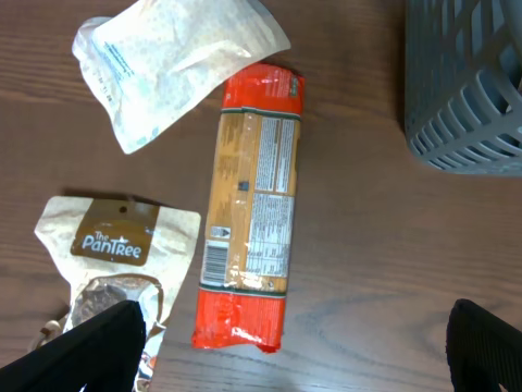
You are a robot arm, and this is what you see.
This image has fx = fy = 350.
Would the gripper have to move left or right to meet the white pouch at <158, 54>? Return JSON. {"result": "left"}
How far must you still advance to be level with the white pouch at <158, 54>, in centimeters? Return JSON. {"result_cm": 31.5}
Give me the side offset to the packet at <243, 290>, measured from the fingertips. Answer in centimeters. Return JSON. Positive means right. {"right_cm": -4.1}
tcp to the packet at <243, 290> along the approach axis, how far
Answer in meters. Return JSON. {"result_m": 0.197}
